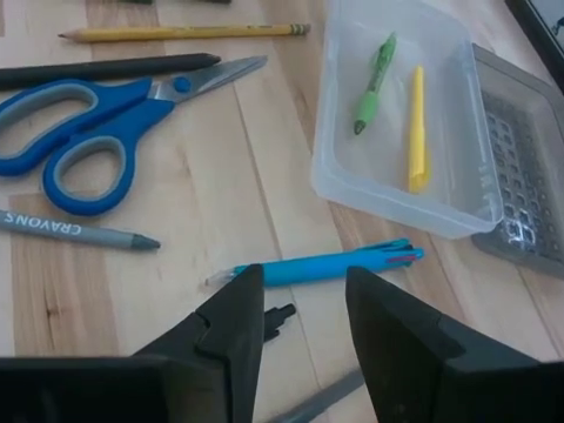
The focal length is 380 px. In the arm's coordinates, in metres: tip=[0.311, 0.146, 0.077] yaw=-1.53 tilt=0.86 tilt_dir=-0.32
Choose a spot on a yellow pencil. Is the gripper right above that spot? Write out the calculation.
Yellow pencil: at (186, 33)
Spot straight below the gripper: (217, 324)
Gap right in the picture ≈ -0.033 m
Gap up in the picture ≈ 0.195 m
Picture right, in the arm's axes = (cos(yaw), sin(yaw)) = (cos(-1.53), sin(-1.53)) = (0.041, -0.999)
Picture up, in the arm's axes = (-sin(yaw), cos(yaw)) = (0.999, 0.041)
Move = gap right · picture right + gap up · picture up = -0.033 · (0.041, -0.999) + 0.195 · (0.999, 0.041) = (0.193, 0.041) m
Goal = tip + move = (0.311, 0.146) + (0.193, 0.041) = (0.504, 0.187) m
Length of the move = √(0.193² + 0.041²) = 0.197 m
Lined up (within 0.02 m)? 0.197 ≥ 0.02, so no
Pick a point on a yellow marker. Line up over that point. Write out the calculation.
Yellow marker: at (415, 148)
Spot straight below the gripper: (217, 324)
Gap right in the picture ≈ 0.144 m
Gap up in the picture ≈ 0.137 m
Picture right, in the arm's axes = (cos(yaw), sin(yaw)) = (cos(-1.53), sin(-1.53)) = (0.041, -0.999)
Picture up, in the arm's axes = (-sin(yaw), cos(yaw)) = (0.999, 0.041)
Move = gap right · picture right + gap up · picture up = 0.144 · (0.041, -0.999) + 0.137 · (0.999, 0.041) = (0.143, -0.138) m
Goal = tip + move = (0.311, 0.146) + (0.143, -0.138) = (0.454, 0.008) m
Length of the move = √(0.143² + (-0.138)²) = 0.199 m
Lined up before moving (within 0.02 m)? 0.199 ≥ 0.02, so no
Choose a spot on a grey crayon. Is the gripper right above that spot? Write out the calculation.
Grey crayon: at (52, 226)
Spot straight below the gripper: (217, 324)
Gap right in the picture ≈ -0.082 m
Gap up in the picture ≈ 0.038 m
Picture right, in the arm's axes = (cos(yaw), sin(yaw)) = (cos(-1.53), sin(-1.53)) = (0.041, -0.999)
Picture up, in the arm's axes = (-sin(yaw), cos(yaw)) = (0.999, 0.041)
Move = gap right · picture right + gap up · picture up = -0.082 · (0.041, -0.999) + 0.038 · (0.999, 0.041) = (0.035, 0.083) m
Goal = tip + move = (0.311, 0.146) + (0.035, 0.083) = (0.346, 0.229) m
Length of the move = √(0.035² + 0.083²) = 0.090 m
Lined up (within 0.02 m)? 0.090 ≥ 0.02, so no
